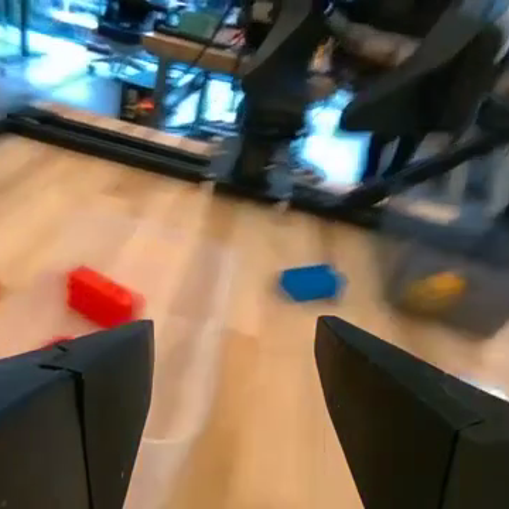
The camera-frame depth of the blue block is 47.2 centimetres.
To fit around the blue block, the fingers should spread 3.6 centimetres.
